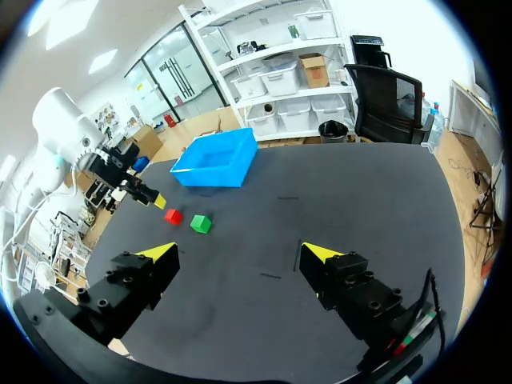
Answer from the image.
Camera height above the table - 272mm
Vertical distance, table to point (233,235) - 0mm
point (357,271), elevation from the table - 184mm
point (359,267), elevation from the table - 185mm
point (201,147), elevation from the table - 42mm
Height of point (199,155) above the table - 27mm
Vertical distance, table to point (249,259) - 0mm
